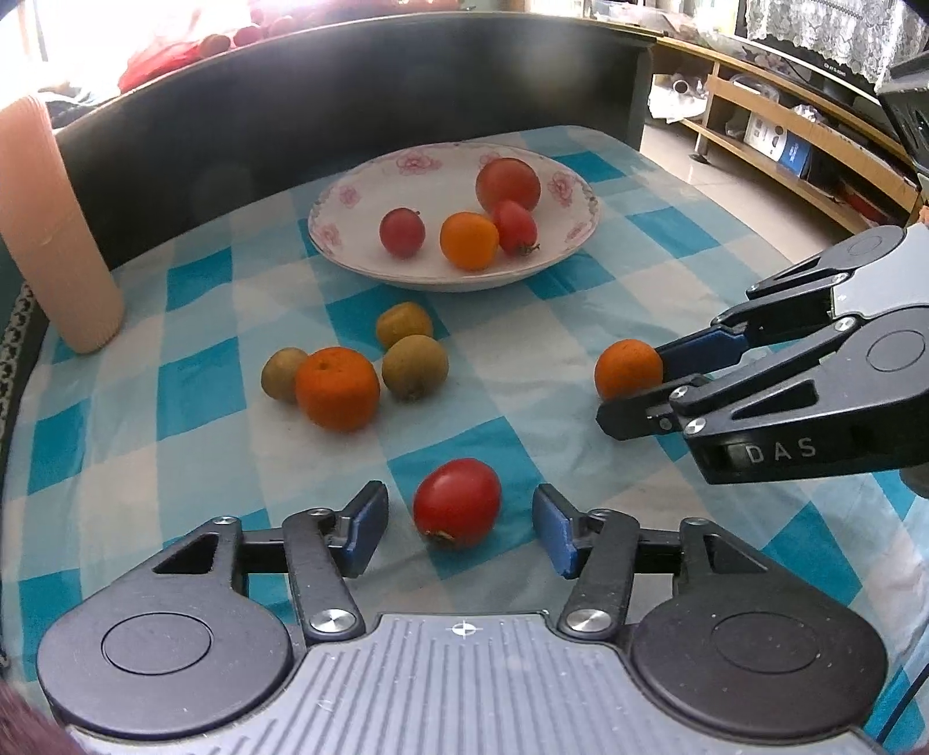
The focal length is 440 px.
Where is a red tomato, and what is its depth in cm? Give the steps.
Pixel: (456, 504)
Edges: (440, 542), (474, 458)
Size in the image = √((474 − 440)² + (542 − 458)²) = 91 px
Physical size ≈ 3.1 cm
Depth = focal length × physical size / size in the image = 440 × 3.1 / 91 = 15.0 cm
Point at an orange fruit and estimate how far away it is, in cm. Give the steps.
Pixel: (337, 386)
Edges: (295, 389), (380, 389)
Size in the image = 380 − 295 = 85 px
Physical size ≈ 3.6 cm
Depth = focal length × physical size / size in the image = 440 × 3.6 / 85 = 18.6 cm
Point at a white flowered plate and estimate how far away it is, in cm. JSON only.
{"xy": [430, 179], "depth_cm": 30.6}
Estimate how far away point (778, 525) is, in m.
0.151
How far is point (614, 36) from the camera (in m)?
0.311
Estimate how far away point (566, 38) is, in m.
0.305
